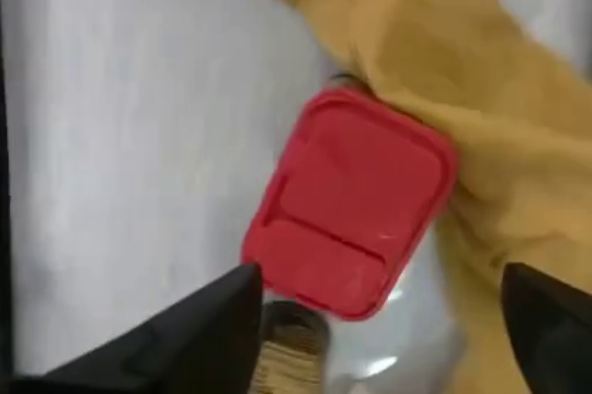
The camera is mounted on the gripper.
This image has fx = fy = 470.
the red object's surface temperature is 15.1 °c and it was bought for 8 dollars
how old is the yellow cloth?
can't tell from the photo
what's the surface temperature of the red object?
15.1 °c
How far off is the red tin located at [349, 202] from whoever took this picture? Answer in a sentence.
It's 12.6 centimetres away.
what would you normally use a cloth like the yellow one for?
wiping or drying things
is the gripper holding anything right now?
no, its jaws look open and empty
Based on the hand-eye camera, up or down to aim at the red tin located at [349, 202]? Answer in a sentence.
Move up in the image.
